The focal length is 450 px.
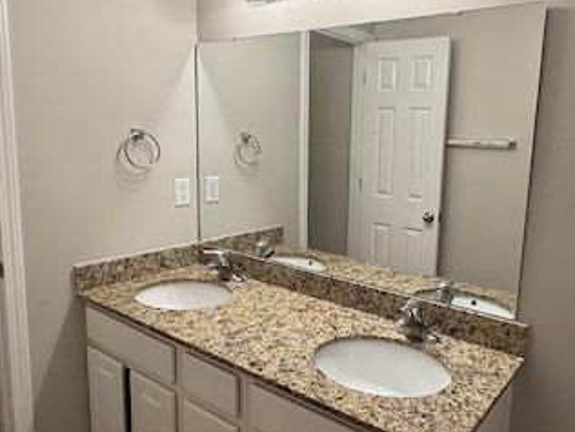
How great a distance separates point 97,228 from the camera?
1923mm

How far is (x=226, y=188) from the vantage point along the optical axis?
7.03 feet

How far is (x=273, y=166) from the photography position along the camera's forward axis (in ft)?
6.40

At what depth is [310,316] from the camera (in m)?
1.58

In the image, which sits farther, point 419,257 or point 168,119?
point 168,119

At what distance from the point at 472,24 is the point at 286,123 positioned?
84 cm

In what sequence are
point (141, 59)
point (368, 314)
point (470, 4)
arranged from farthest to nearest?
point (141, 59), point (368, 314), point (470, 4)

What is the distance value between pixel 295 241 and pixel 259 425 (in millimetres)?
765

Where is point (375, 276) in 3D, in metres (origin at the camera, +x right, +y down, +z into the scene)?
(0.33, 0.21, 1.59)

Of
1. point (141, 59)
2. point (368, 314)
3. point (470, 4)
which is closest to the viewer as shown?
point (470, 4)

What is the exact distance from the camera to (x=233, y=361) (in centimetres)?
127

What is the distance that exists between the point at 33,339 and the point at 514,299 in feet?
5.53

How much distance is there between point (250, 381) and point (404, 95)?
3.25ft

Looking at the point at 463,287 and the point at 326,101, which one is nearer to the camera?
the point at 463,287

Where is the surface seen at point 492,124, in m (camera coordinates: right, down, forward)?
(0.62, -0.27, 1.25)

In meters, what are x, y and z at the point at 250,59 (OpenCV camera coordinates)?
(-0.13, -0.65, 1.93)

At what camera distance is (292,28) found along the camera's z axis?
175cm

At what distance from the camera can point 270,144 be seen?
1.96 meters

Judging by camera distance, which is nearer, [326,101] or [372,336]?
[372,336]

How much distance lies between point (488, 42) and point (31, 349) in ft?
6.18

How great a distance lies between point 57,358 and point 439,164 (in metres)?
1.60

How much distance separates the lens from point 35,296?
5.94 ft

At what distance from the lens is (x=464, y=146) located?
1319mm
